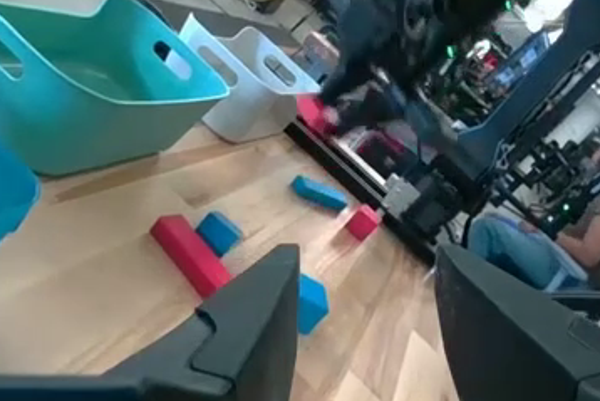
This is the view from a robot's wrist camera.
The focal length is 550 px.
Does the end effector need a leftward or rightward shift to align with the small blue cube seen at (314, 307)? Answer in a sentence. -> Measured against the claw, the small blue cube seen at (314, 307) lies left.
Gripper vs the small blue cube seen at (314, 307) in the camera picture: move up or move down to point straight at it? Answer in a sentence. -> Aiming the end effector at the small blue cube seen at (314, 307) requires, in the camera image, a move down.
